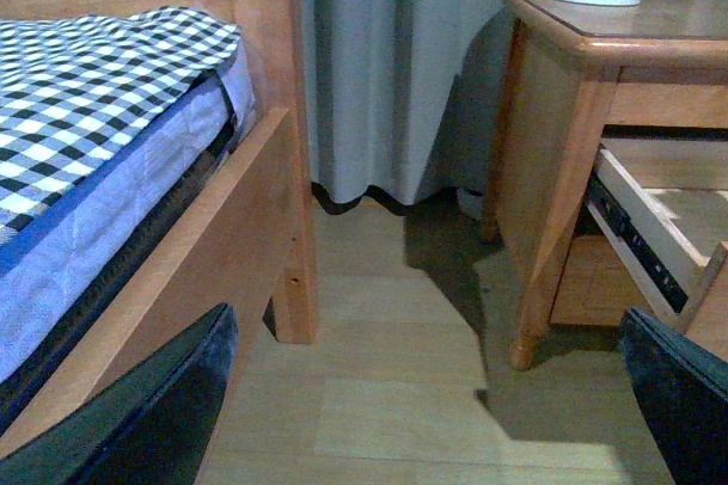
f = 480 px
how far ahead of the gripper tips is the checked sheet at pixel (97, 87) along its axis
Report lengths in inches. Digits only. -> 9.0
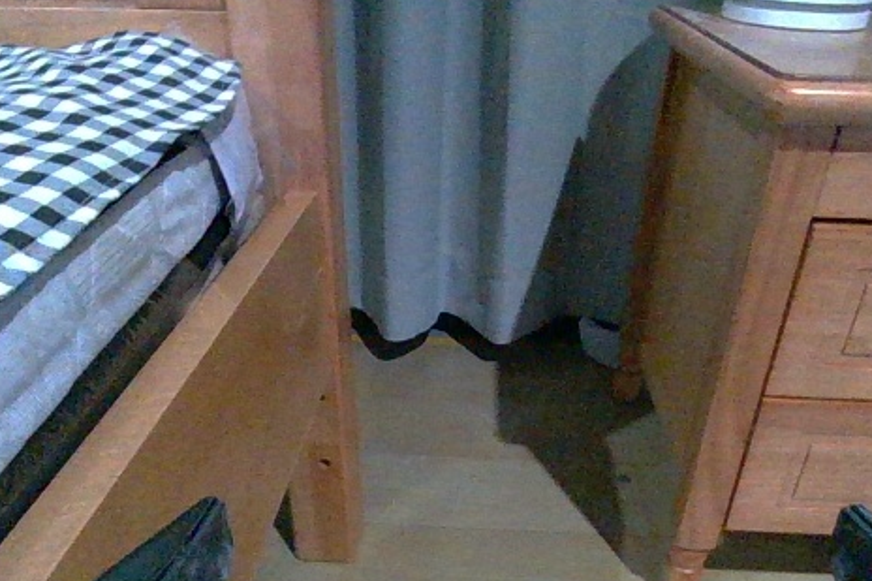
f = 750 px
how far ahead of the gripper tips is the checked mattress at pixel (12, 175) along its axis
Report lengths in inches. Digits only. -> 8.6
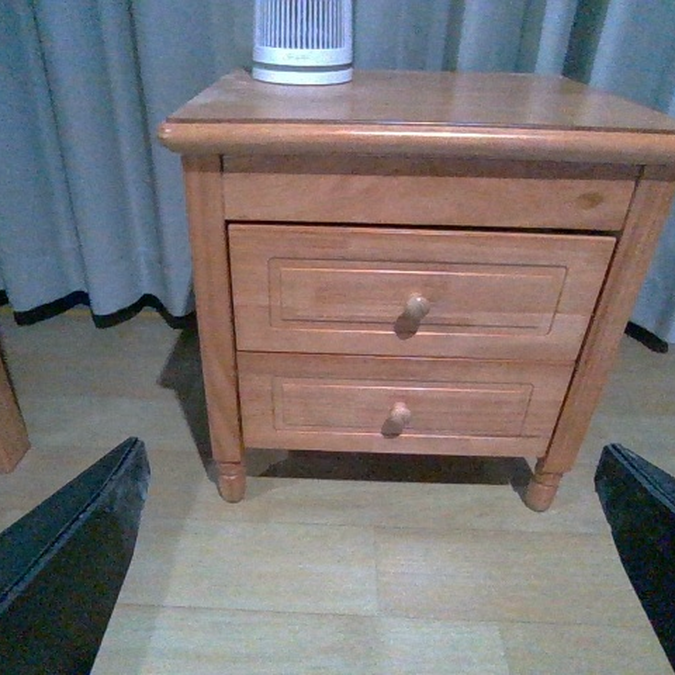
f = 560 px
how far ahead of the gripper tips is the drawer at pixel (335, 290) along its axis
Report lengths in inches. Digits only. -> 16.5
